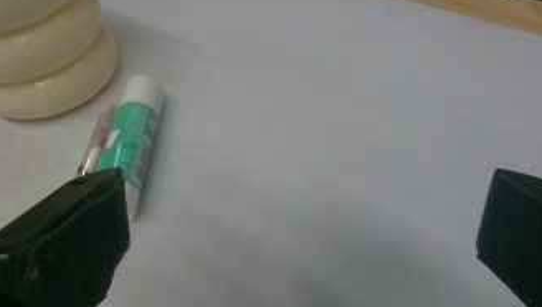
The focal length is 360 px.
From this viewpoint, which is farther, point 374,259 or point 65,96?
point 65,96

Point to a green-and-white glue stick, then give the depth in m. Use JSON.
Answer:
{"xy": [133, 139], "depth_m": 0.205}

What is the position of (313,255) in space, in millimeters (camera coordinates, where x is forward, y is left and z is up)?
(187, -22, -53)

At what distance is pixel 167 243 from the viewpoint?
0.19 meters

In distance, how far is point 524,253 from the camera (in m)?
0.08

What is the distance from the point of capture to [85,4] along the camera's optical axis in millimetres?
221

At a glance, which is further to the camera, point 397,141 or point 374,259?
point 397,141

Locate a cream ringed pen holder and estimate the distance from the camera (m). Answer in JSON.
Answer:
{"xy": [15, 38], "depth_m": 0.197}

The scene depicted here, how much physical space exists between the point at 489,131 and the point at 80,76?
271mm

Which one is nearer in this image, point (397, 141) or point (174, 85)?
point (397, 141)

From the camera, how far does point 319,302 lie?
0.17 m

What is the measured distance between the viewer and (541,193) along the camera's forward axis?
7.3 cm

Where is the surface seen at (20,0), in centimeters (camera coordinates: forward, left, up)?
(18.5, 13.0, 7.9)

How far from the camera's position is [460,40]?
0.966ft

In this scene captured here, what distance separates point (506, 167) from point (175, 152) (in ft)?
0.67

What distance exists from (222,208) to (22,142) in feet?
0.47

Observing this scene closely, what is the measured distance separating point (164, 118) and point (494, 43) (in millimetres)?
265

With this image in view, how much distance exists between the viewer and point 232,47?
0.29 metres

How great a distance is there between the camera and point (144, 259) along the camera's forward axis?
0.18m
